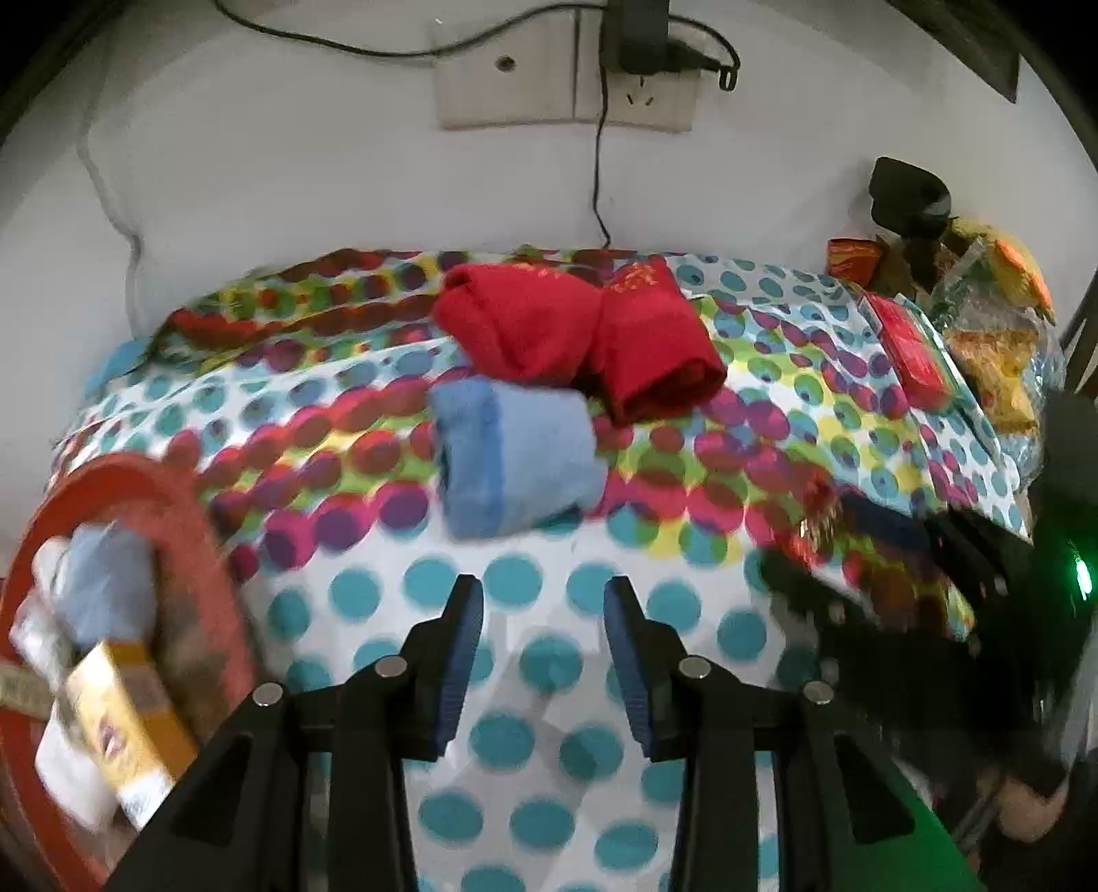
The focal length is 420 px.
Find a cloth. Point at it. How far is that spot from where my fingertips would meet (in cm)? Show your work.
Where the fingertips would meet: at (541, 583), depth ≈ 13.1 cm
Cloth: at (516, 450), depth ≈ 15.6 cm
Forward = object depth − fingertip depth = 15.6 − 13.1 = 2.5 cm
Right of the fingertips ≈ -0.9 cm
Down from the fingertips ≈ -4.3 cm
Distance = √(forward² + right² + down²) = √(2.5² + (-0.9)² + (-4.3)²) = 5.1 cm
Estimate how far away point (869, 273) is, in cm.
30.4
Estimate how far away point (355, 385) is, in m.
0.226
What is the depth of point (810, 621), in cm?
13.1
